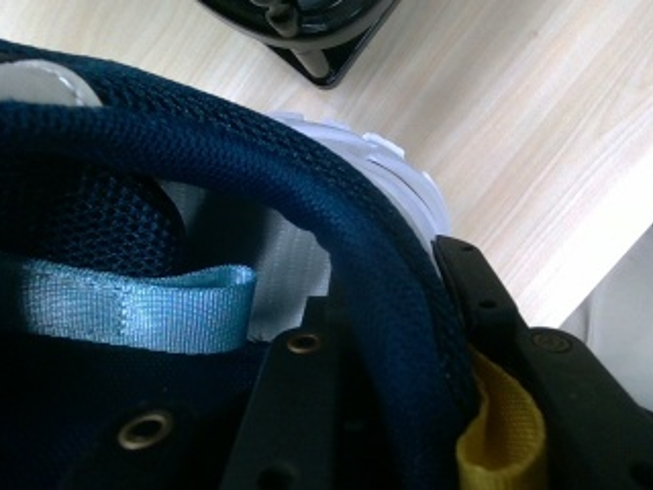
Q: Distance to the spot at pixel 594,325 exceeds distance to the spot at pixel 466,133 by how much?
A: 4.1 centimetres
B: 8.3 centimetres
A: B
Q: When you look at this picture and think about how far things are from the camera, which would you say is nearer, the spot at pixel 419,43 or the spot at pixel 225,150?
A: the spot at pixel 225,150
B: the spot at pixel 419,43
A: A
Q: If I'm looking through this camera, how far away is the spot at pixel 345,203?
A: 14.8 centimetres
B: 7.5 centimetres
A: B
